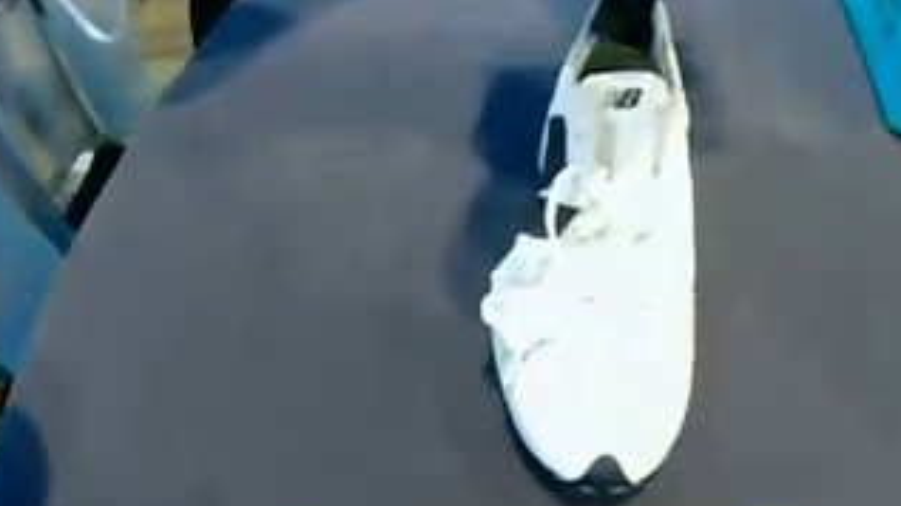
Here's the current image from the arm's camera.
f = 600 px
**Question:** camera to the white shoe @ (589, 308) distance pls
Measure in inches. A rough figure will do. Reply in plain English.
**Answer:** The distance from the camera to the white shoe @ (589, 308) is 11 inches.

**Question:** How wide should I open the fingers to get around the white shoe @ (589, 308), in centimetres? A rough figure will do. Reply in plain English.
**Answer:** The breadth of the white shoe @ (589, 308) is about 9 centimetres.

